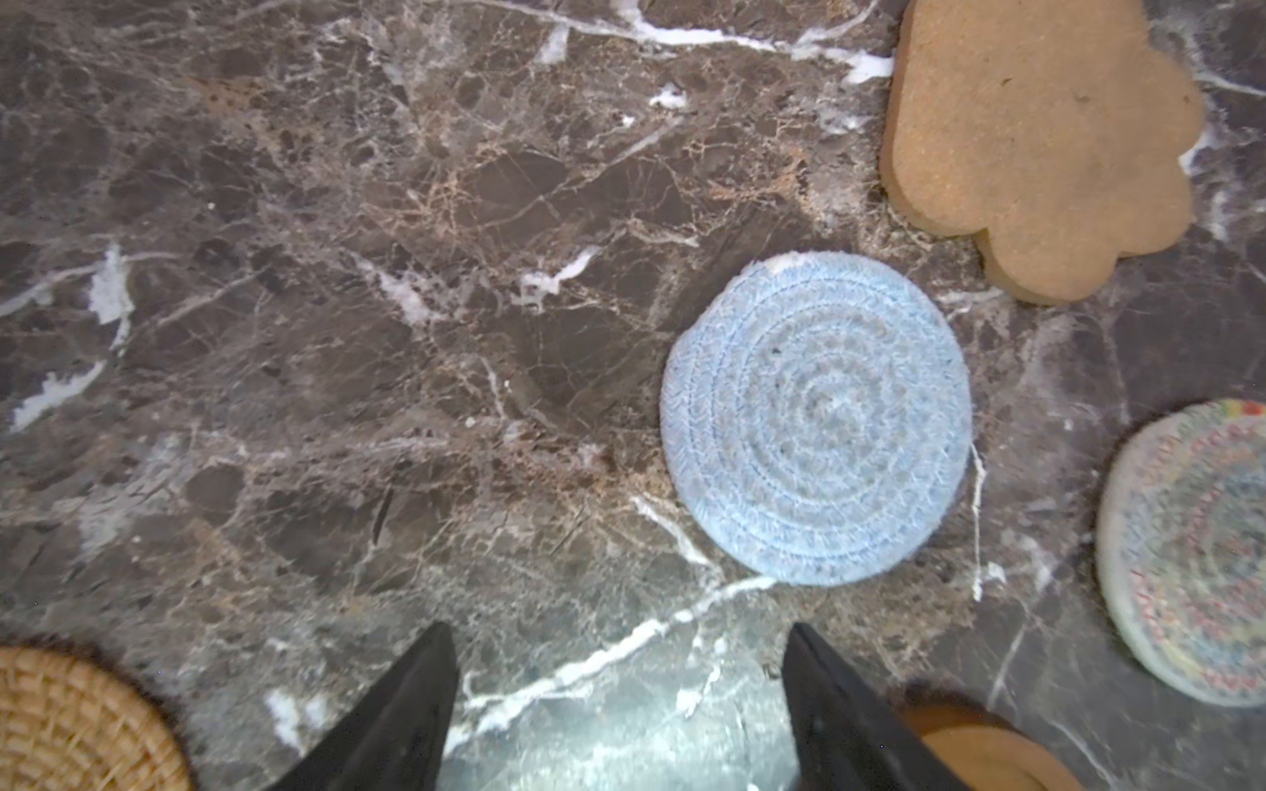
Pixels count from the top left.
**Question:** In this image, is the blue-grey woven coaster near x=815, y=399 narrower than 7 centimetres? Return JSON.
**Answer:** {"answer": false}

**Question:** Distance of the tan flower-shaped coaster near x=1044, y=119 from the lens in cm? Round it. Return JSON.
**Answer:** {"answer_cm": 16}

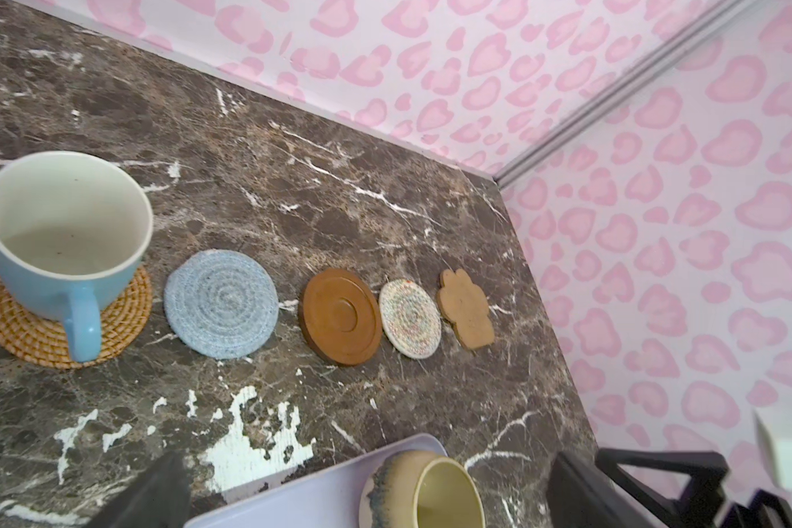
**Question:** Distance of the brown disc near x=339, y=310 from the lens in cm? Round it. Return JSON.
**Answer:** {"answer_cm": 45}

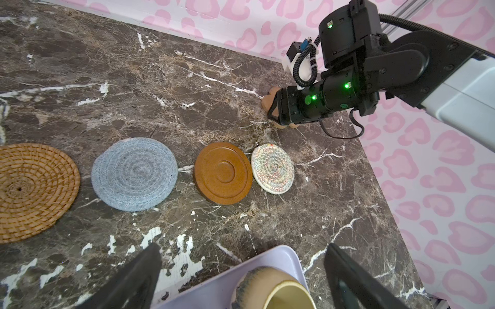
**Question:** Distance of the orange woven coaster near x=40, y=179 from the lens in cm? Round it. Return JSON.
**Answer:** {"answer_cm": 21}

